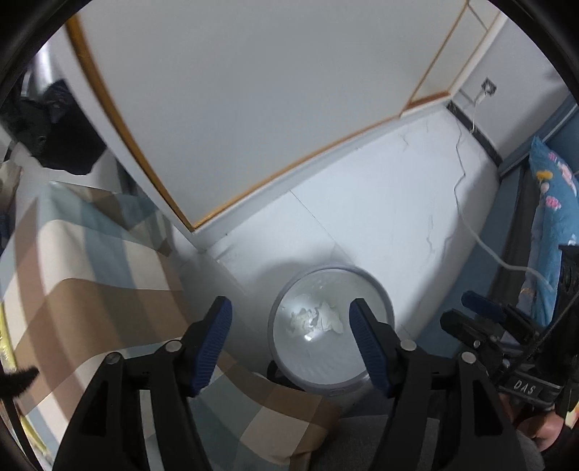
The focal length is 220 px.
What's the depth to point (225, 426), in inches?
6 inches
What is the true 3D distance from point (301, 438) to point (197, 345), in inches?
8 inches
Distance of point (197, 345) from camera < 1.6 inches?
no
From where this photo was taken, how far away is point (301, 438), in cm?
17 centimeters
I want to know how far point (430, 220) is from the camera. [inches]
26 inches
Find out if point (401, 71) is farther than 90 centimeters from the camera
no
